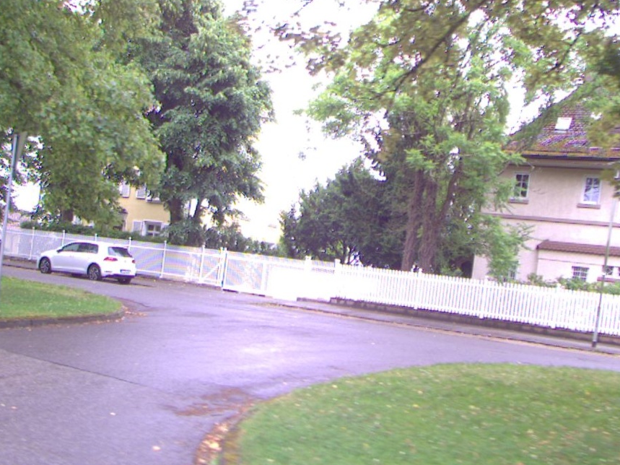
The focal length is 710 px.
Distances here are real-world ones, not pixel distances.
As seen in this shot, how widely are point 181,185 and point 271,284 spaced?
6.10m

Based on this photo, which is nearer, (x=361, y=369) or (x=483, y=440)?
(x=483, y=440)

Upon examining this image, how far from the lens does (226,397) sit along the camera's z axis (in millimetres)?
8035

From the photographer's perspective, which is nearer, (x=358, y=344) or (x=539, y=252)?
(x=358, y=344)

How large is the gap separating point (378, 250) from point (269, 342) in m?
20.7

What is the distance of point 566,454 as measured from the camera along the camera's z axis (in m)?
6.41

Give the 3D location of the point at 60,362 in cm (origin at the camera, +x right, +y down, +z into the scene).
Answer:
(-321, 162, 908)

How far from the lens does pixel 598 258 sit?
2937 cm

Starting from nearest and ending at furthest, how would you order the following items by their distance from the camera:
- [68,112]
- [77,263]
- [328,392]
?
[328,392] < [68,112] < [77,263]

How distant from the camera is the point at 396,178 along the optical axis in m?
32.5

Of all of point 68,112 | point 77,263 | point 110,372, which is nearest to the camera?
point 110,372

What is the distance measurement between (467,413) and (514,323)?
16673mm

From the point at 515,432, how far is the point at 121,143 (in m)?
8.35

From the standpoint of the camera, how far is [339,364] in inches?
436

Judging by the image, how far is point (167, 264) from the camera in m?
31.3

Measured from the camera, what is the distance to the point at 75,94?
525 inches

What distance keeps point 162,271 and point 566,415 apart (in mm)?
25370

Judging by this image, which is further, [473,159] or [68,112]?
[473,159]

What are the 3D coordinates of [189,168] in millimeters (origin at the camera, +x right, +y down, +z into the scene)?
(-5845, -2939, 34888)

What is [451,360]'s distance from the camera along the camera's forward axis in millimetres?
12950

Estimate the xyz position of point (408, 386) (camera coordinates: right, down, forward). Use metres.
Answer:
(1.24, 1.87, 8.81)

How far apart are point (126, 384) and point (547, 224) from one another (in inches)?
1015

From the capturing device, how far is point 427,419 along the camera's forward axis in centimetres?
733
